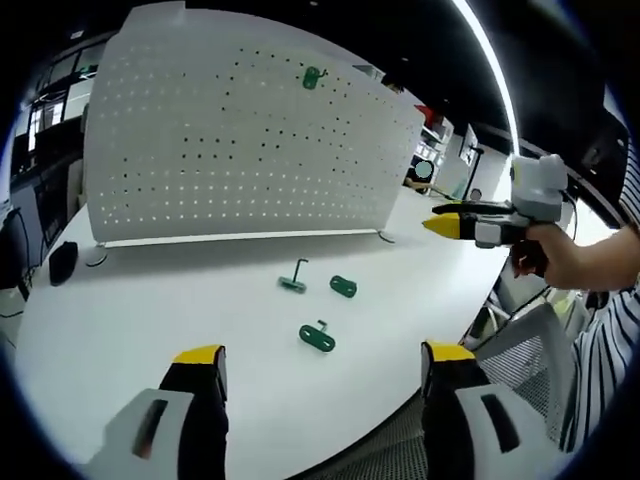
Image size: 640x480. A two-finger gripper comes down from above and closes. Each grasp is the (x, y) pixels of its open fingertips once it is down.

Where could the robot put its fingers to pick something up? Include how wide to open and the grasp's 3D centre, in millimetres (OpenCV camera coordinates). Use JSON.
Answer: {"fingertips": [[285, 325], [347, 357]], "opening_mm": 85, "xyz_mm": [-7, 113, 234]}

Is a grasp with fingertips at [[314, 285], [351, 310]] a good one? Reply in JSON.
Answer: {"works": false, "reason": "misses"}

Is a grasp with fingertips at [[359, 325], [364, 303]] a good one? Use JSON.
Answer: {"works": false, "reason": "misses"}

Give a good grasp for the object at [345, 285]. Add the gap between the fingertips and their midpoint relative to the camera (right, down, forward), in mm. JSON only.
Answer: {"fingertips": [[324, 278], [360, 301]], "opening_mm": 70, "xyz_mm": [32, 68, 332]}

